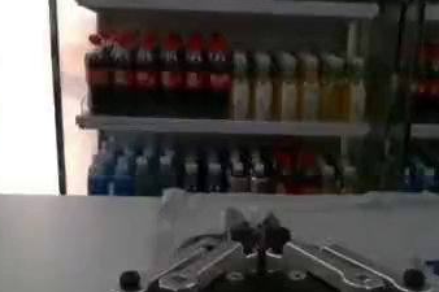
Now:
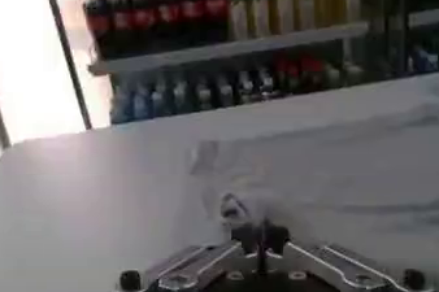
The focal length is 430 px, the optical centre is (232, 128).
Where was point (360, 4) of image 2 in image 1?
[364, 106]
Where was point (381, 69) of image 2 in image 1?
[377, 174]
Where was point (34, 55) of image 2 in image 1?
[27, 94]
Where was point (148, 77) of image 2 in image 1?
[137, 139]
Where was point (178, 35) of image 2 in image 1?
[175, 103]
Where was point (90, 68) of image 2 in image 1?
[79, 120]
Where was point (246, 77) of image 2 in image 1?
[237, 158]
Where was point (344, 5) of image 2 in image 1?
[348, 104]
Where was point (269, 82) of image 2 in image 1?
[260, 167]
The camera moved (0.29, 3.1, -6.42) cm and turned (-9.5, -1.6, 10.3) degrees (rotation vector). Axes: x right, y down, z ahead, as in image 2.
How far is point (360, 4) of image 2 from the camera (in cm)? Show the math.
Match in image 1: (364, 106)
Lens distortion: small
Corrected for the turn = (364, 106) rotated by (9.5, 1.6, -10.3) degrees = (368, 8)
Parallax in x = 368 - 360 = 8 px, too small to triangulate
Depth by eye ≈ 133.5 cm
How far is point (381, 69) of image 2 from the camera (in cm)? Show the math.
Match in image 1: (377, 174)
Lens distortion: small
Corrected for the turn = (377, 174) rotated by (9.5, 1.6, -10.3) degrees = (390, 75)
Parallax in x = 390 - 381 = 9 px, too small to triangulate
Depth by eye ≈ 134.9 cm
